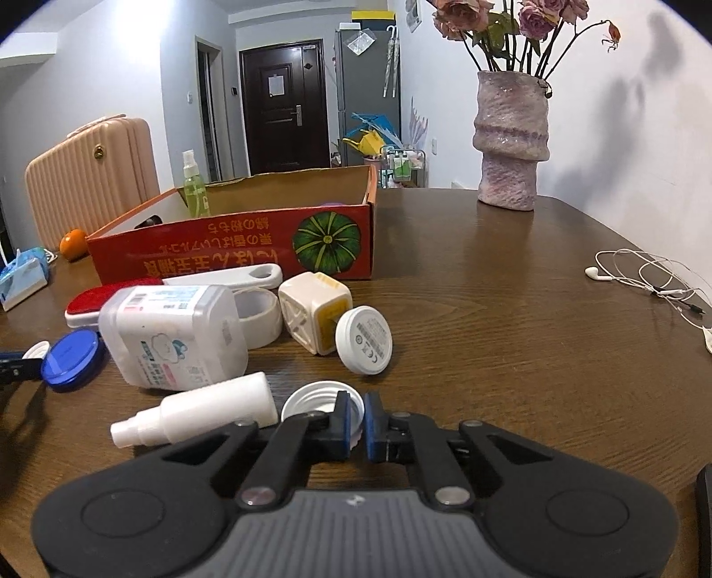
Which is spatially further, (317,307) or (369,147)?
(369,147)

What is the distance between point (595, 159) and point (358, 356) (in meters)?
0.635

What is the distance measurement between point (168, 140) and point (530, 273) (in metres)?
2.956

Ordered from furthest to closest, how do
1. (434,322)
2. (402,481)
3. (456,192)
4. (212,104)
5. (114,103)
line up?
(212,104)
(114,103)
(456,192)
(434,322)
(402,481)

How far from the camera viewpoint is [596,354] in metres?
0.201

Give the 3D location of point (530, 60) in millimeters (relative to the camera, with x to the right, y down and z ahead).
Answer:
(263, -395, 334)

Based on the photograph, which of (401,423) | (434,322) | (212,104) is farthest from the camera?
(212,104)

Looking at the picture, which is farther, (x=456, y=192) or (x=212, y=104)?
(x=212, y=104)

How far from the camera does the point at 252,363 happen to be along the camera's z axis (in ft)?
0.702

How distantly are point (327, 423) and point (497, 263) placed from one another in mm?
284

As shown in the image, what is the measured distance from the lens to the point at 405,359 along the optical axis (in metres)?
0.211

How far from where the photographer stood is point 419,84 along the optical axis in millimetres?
1769

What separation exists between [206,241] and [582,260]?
0.422 m

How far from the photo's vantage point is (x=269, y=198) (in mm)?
472

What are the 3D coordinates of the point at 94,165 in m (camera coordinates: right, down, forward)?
(-0.489, -0.287, 0.418)

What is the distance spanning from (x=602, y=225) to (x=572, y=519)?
24.81 inches

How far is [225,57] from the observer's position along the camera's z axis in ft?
9.919

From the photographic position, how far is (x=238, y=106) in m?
3.768

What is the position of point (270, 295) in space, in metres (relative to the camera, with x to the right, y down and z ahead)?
(-0.063, -0.017, 0.236)

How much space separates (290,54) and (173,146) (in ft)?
8.329

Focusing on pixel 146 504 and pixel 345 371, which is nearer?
pixel 146 504

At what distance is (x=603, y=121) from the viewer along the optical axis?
0.406 meters

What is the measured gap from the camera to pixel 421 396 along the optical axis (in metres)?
0.185
